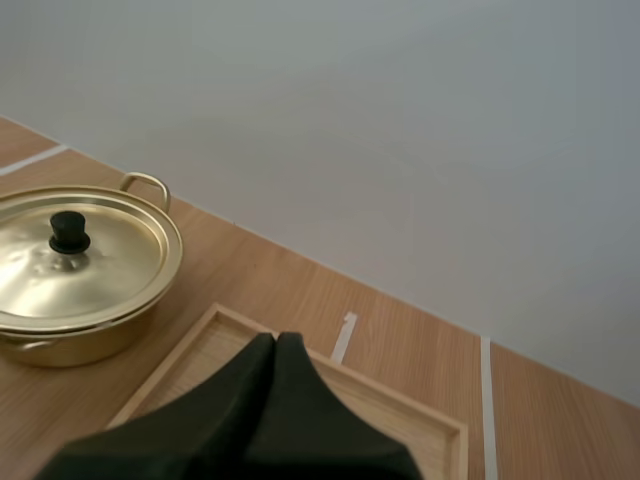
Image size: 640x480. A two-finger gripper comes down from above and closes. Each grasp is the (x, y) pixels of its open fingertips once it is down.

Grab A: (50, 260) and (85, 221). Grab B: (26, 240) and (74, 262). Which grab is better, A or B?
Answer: A

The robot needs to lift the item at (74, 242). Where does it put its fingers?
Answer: [[33, 228], [102, 250]]

